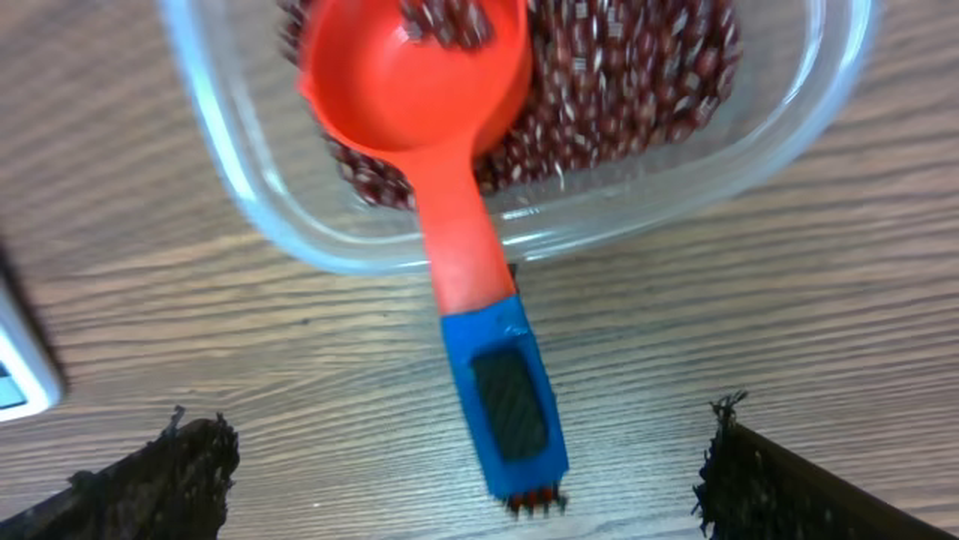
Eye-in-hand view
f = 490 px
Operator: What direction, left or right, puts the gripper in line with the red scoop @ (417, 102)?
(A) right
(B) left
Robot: B
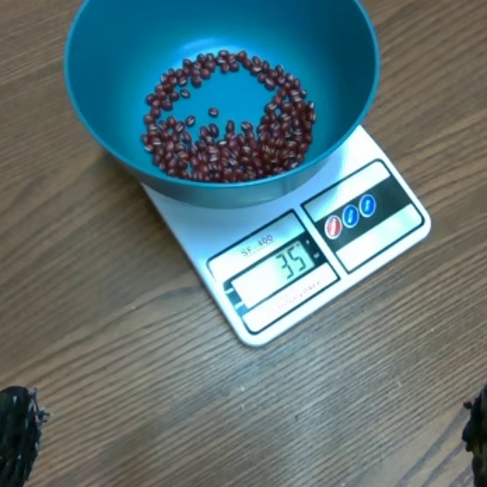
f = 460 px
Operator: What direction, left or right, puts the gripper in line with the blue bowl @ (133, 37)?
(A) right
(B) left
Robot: B
